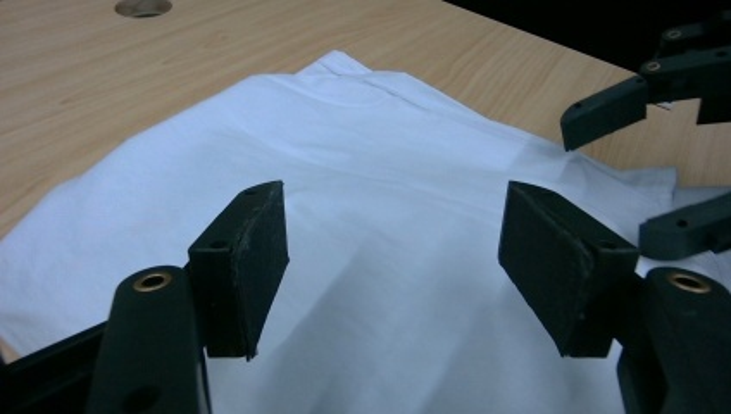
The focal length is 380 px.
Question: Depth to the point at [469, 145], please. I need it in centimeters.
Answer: 25.5 cm

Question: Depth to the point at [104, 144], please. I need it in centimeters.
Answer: 23.1 cm

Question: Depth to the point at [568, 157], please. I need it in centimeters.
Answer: 24.3 cm

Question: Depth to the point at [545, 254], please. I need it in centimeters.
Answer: 8.6 cm

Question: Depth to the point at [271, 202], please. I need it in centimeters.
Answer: 9.5 cm

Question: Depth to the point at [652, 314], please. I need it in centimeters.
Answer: 6.3 cm

